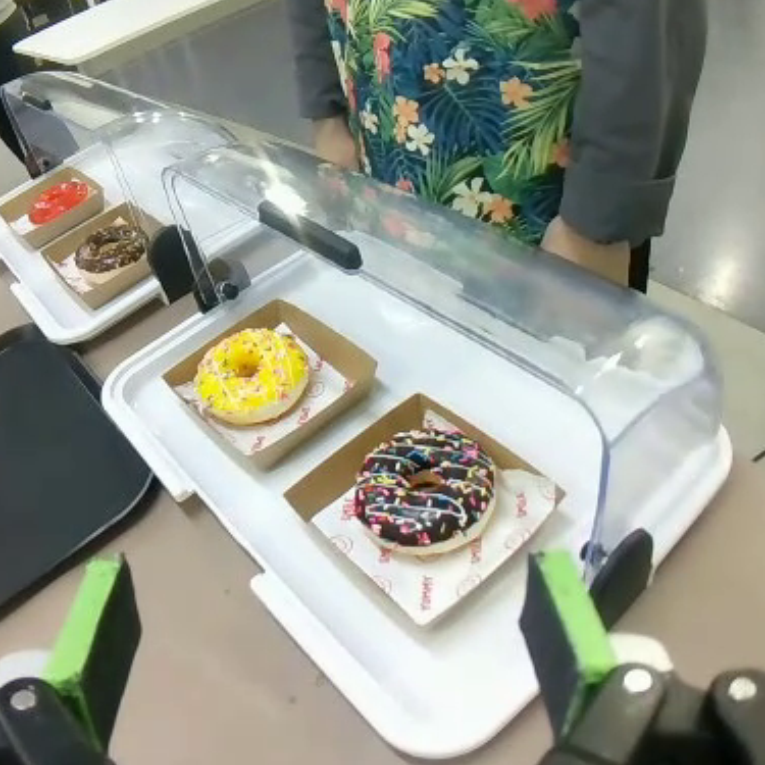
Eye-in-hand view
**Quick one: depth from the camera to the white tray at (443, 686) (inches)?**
Somewhere near 15.6 in.

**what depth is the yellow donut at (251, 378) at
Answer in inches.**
23.6 in from the camera.

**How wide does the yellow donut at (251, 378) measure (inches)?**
Looks like 3.7 in.

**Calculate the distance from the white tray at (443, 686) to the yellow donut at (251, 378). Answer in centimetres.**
Roughly 29.4 cm.

